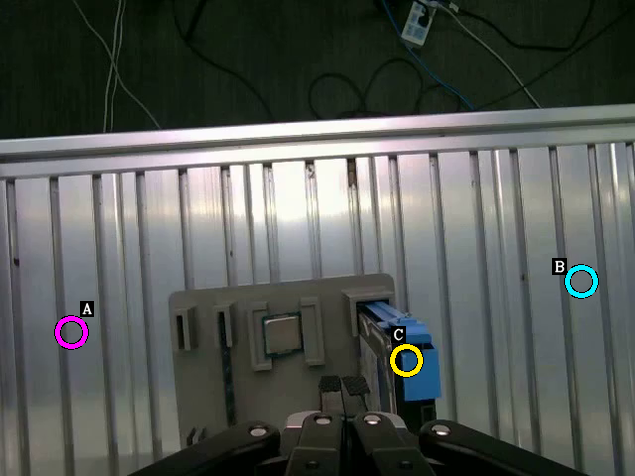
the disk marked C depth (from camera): 21cm.
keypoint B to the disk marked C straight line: 27cm.
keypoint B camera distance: 38cm.
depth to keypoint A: 36cm.
